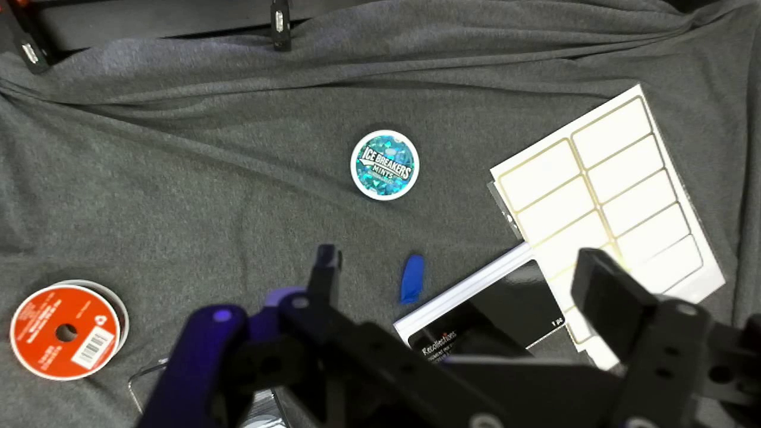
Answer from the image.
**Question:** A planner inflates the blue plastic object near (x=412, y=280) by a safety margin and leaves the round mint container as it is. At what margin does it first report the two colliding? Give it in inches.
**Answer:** 2.9 inches

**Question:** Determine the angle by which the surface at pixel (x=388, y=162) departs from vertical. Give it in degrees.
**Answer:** 90 degrees

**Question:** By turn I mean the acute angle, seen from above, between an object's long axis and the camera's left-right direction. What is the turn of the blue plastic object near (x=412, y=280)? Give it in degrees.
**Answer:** 83 degrees

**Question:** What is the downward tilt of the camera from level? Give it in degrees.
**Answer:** 77 degrees

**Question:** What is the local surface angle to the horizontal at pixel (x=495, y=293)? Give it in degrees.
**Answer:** 3 degrees

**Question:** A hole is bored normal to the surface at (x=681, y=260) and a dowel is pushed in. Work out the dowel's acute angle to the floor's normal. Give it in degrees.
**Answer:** 1 degree

